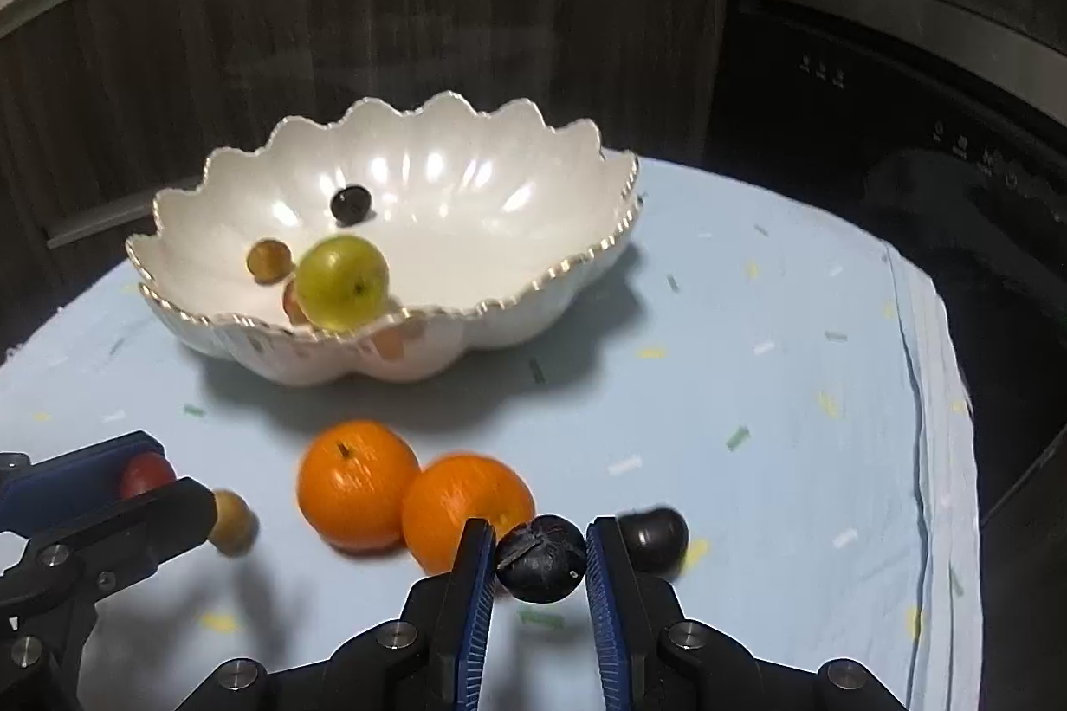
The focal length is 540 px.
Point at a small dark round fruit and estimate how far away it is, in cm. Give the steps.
Pixel: (540, 557)
Opposite edges: (541, 515), (541, 604)
Apparent size = 604 − 515 = 89 px
Physical size ≈ 2.0 cm
Depth = focal length × physical size ÷ apparent size = 540 × 2.0 ÷ 89 = 12.1 cm
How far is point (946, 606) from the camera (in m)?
0.152
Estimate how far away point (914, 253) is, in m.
0.383
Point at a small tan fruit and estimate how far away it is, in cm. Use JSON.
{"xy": [234, 520], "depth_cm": 16.9}
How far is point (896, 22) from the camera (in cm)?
30.1
